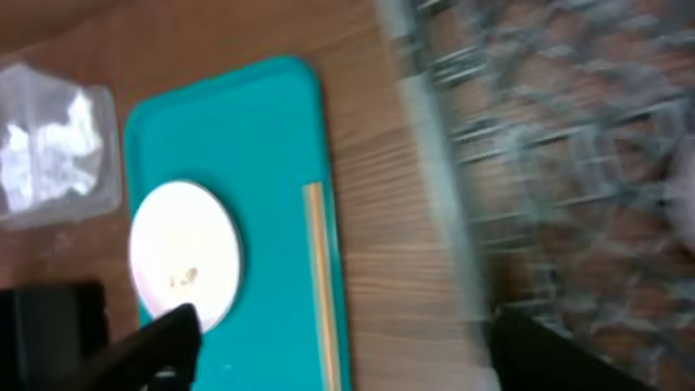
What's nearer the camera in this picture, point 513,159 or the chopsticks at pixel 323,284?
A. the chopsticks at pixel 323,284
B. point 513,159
B
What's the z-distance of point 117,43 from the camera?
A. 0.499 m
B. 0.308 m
A
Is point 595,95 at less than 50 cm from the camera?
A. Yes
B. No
A
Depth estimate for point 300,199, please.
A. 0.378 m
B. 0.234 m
A
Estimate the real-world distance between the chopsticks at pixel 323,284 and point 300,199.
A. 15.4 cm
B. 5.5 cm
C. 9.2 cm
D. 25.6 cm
C
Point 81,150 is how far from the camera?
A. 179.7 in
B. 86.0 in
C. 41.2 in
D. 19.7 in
D
